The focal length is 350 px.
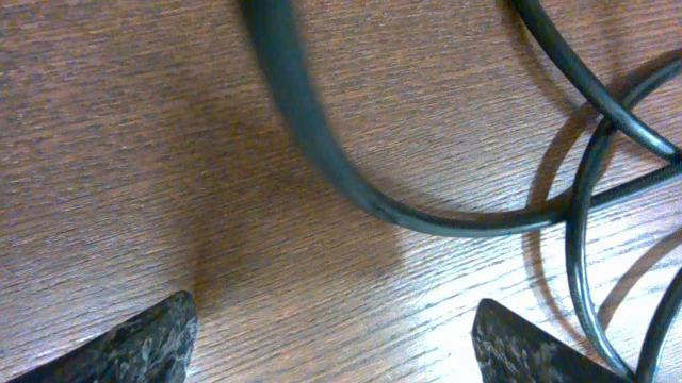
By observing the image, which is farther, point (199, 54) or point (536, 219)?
point (536, 219)

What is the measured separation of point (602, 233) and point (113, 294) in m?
0.173

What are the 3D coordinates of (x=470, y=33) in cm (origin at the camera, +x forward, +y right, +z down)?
(11.3, 4.2, -5.2)

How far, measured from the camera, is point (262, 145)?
0.103m

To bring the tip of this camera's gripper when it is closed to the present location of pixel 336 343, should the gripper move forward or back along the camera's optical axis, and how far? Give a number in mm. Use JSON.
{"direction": "forward", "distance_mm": 21}

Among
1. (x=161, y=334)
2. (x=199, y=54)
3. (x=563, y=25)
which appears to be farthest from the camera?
(x=563, y=25)

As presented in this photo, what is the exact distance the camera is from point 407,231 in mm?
117

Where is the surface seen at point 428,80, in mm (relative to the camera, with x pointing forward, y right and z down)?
(112, 28, -36)

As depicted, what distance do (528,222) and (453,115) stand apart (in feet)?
0.154

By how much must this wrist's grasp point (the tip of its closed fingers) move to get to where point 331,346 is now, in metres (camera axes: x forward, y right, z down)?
(0.021, -0.002, 0.018)

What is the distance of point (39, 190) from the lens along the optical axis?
93mm

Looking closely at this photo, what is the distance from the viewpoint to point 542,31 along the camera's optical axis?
11.3cm

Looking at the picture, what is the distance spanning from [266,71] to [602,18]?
0.395 feet

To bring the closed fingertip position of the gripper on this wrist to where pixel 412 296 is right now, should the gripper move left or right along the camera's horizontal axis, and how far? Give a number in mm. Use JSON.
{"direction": "right", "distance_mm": 26}

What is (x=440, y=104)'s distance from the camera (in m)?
0.114

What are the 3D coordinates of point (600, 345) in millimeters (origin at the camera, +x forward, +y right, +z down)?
(132, 100, 59)

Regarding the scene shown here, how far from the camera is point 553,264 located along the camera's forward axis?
0.429 ft

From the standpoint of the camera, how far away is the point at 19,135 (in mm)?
90

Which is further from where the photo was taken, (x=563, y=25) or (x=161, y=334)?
(x=563, y=25)

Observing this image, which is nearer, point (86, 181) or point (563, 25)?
point (86, 181)

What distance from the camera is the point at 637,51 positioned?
5.01 inches

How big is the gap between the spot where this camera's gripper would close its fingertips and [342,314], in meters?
0.022

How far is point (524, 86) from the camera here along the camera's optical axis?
12.0 cm

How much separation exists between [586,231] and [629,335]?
0.053m

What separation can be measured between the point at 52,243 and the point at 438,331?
12.4 cm

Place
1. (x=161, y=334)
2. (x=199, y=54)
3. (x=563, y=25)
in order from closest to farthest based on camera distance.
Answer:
(x=161, y=334)
(x=199, y=54)
(x=563, y=25)

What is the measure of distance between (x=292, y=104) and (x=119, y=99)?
4.7 centimetres
